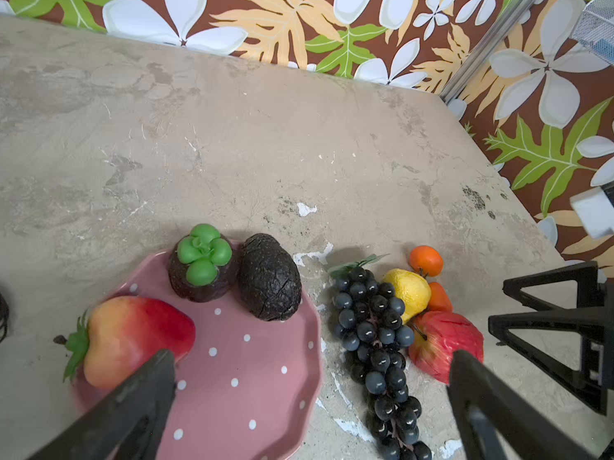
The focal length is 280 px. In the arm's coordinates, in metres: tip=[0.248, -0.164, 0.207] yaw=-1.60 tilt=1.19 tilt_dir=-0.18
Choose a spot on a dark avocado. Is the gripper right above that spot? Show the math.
Dark avocado: at (269, 282)
Where the gripper would land: (230, 418)
Offset right in the picture ~ 0.008 m
Offset up in the picture ~ 0.086 m
Picture right, in the arm's axes = (cos(yaw), sin(yaw)) = (cos(-1.60), sin(-1.60)) = (-0.029, -1.000)
Picture up, in the arm's axes = (-sin(yaw), cos(yaw)) = (1.000, -0.029)
Move = offset right * picture right + offset up * picture up = 0.008 * (-0.029, -1.000) + 0.086 * (1.000, -0.029) = (0.086, -0.010) m
New position = tip + move = (0.248, -0.164) + (0.086, -0.010) = (0.334, -0.174) m
Length of the move = sqrt(0.086**2 + (-0.010)**2) = 0.087 m
Lined up (within 0.02 m)? 0.087 >= 0.02, so no
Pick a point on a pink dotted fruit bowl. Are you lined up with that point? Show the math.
Pink dotted fruit bowl: at (243, 376)
Where the gripper would land: (230, 418)
Offset right in the picture ~ 0.005 m
Offset up in the picture ~ 0.028 m
Picture right, in the arm's axes = (cos(yaw), sin(yaw)) = (cos(-1.60), sin(-1.60)) = (-0.029, -1.000)
Picture up, in the arm's axes = (-sin(yaw), cos(yaw)) = (1.000, -0.029)
Move = offset right * picture right + offset up * picture up = 0.005 * (-0.029, -1.000) + 0.028 * (1.000, -0.029) = (0.028, -0.006) m
New position = tip + move = (0.248, -0.164) + (0.028, -0.006) = (0.276, -0.170) m
Length of the move = sqrt(0.028**2 + (-0.006)**2) = 0.029 m
Lined up (within 0.02 m)? 0.029 >= 0.02, so no
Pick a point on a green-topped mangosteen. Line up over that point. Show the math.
Green-topped mangosteen: at (202, 270)
Where the gripper would land: (230, 418)
Offset right in the picture ~ -0.048 m
Offset up in the picture ~ 0.086 m
Picture right, in the arm's axes = (cos(yaw), sin(yaw)) = (cos(-1.60), sin(-1.60)) = (-0.029, -1.000)
Picture up, in the arm's axes = (-sin(yaw), cos(yaw)) = (1.000, -0.029)
Move = offset right * picture right + offset up * picture up = -0.048 * (-0.029, -1.000) + 0.086 * (1.000, -0.029) = (0.087, 0.046) m
New position = tip + move = (0.248, -0.164) + (0.087, 0.046) = (0.335, -0.118) m
Length of the move = sqrt(0.087**2 + 0.046**2) = 0.098 m
Already lined up (within 0.02 m)? 0.098 >= 0.02, so no
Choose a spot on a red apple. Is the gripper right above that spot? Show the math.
Red apple: at (136, 337)
Where the gripper would land: (230, 418)
Offset right in the picture ~ -0.078 m
Offset up in the picture ~ 0.037 m
Picture right, in the arm's axes = (cos(yaw), sin(yaw)) = (cos(-1.60), sin(-1.60)) = (-0.029, -1.000)
Picture up, in the arm's axes = (-sin(yaw), cos(yaw)) = (1.000, -0.029)
Move = offset right * picture right + offset up * picture up = -0.078 * (-0.029, -1.000) + 0.037 * (1.000, -0.029) = (0.039, 0.077) m
New position = tip + move = (0.248, -0.164) + (0.039, 0.077) = (0.287, -0.087) m
Length of the move = sqrt(0.039**2 + 0.077**2) = 0.086 m
Lined up (within 0.02 m)? 0.086 >= 0.02, so no
